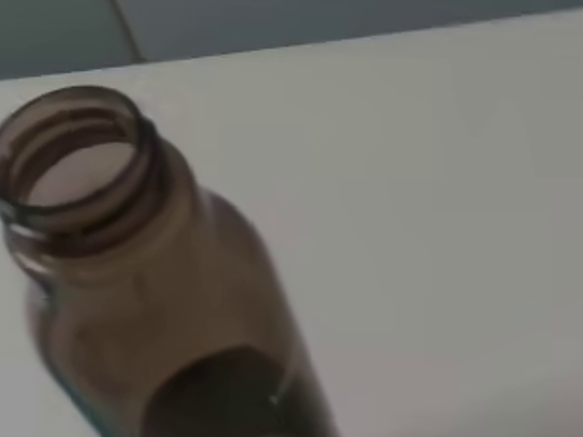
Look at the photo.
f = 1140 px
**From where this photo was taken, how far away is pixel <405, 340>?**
0.426 meters

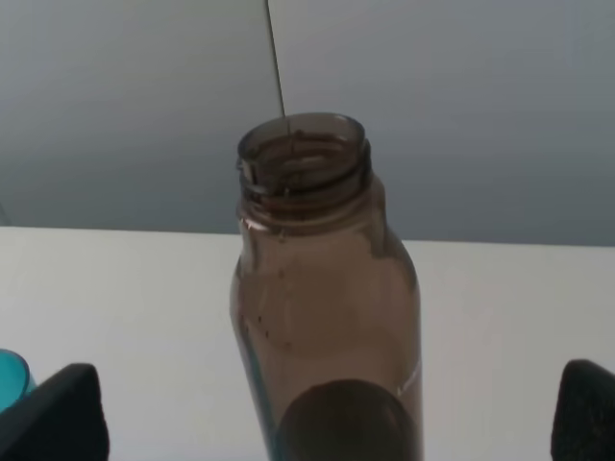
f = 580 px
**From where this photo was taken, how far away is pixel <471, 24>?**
0.454 meters

